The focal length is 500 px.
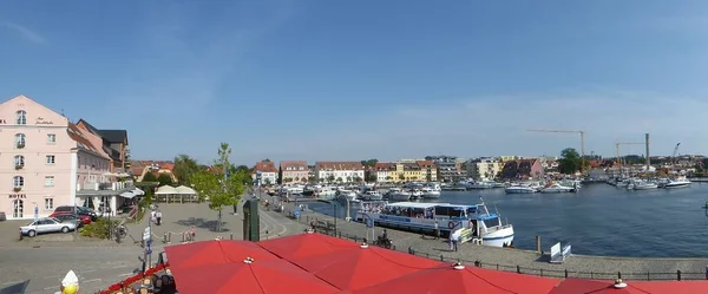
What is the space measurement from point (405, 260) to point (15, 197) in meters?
43.0

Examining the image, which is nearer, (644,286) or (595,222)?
(644,286)

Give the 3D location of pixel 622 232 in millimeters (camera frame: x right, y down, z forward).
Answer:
(27405, 8673, 51281)

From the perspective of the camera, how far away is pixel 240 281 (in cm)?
1087

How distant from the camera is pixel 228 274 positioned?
11250 mm

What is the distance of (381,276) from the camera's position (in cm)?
1248

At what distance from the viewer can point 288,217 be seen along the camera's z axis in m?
51.3

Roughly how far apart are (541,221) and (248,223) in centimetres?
4743

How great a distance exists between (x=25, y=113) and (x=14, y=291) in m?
33.9

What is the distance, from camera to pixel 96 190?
47.6 metres

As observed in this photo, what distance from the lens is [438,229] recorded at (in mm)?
40375

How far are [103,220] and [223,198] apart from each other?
8.77m

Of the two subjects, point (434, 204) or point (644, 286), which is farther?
point (434, 204)

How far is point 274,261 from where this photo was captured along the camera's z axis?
13102 millimetres

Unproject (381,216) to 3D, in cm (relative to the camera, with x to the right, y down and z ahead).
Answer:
(275, 691, 4988)

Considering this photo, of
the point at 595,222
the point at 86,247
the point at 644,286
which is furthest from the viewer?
the point at 595,222

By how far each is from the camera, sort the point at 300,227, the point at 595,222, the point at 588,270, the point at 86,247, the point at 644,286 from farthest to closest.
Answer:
the point at 595,222
the point at 300,227
the point at 86,247
the point at 588,270
the point at 644,286

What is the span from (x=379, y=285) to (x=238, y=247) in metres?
5.90

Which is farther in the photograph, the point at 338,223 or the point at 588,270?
the point at 338,223

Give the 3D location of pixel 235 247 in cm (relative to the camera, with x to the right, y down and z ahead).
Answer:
(-361, 305, 1530)

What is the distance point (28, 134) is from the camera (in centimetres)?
4466

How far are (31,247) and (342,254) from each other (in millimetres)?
23281

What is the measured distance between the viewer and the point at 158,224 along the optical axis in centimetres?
4141
